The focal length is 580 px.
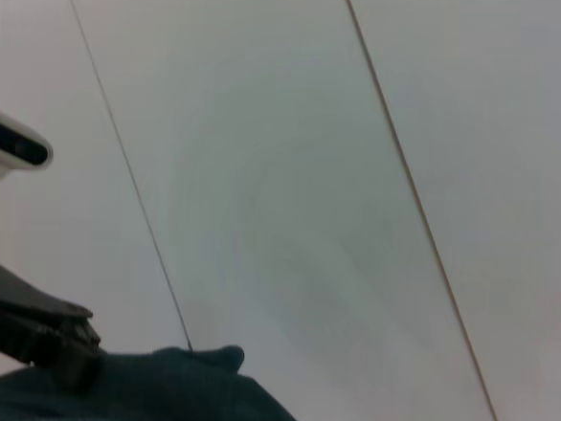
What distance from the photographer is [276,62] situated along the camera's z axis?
49.8 cm

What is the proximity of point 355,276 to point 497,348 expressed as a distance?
12.3cm

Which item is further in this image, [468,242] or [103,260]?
[103,260]

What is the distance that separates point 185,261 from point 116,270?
122mm

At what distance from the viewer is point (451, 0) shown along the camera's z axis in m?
0.40

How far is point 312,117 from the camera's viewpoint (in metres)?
0.49

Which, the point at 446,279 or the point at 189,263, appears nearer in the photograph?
the point at 446,279

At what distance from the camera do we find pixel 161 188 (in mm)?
611

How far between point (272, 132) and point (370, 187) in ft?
0.34

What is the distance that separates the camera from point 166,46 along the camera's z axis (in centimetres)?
56.8

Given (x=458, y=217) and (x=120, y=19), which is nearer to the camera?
(x=458, y=217)

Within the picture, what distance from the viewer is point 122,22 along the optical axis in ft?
1.96

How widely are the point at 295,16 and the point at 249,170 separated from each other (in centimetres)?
14.1

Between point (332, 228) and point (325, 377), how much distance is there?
5.50 inches

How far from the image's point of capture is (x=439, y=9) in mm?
407

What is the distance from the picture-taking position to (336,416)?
1.715 ft

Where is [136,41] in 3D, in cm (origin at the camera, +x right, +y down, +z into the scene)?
(-14.5, -17.0, 59.0)

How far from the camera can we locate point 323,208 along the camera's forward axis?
0.50 metres

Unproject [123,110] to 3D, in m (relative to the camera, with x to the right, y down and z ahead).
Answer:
(-0.168, -0.107, 0.624)

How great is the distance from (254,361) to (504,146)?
31.6 cm

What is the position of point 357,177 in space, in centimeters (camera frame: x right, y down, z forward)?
(6.3, -2.7, 47.1)
